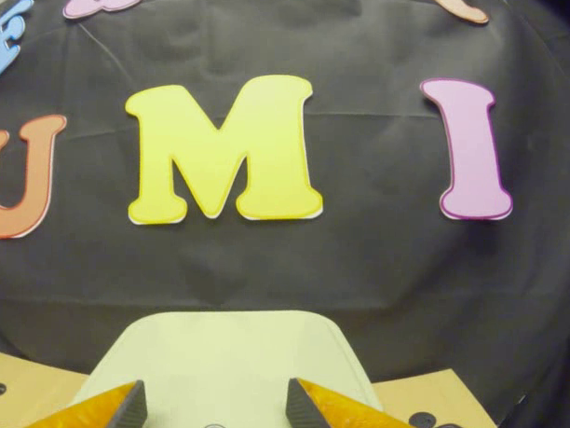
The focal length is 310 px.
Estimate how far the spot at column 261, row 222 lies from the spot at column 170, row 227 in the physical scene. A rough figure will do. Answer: 16 centimetres
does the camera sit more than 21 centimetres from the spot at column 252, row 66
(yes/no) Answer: yes
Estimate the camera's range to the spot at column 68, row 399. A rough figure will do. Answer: 34 centimetres
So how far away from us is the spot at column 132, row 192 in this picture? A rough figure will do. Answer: 47 centimetres
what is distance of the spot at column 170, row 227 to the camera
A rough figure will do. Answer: 48 centimetres
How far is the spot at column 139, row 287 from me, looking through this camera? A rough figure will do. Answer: 47 centimetres
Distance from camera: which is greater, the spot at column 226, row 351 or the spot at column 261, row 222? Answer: the spot at column 261, row 222
